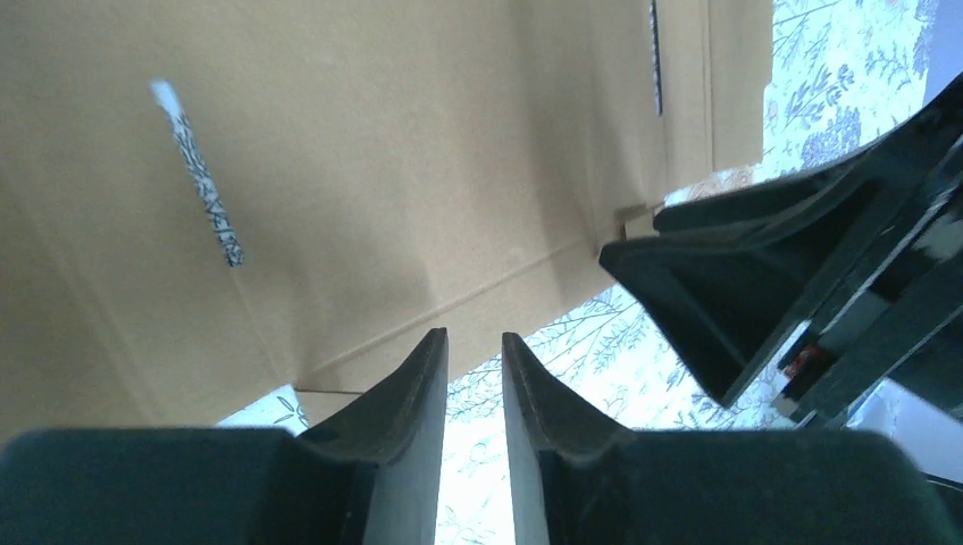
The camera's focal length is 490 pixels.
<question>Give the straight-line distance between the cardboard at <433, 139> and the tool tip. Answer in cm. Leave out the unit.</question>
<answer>6.9</answer>
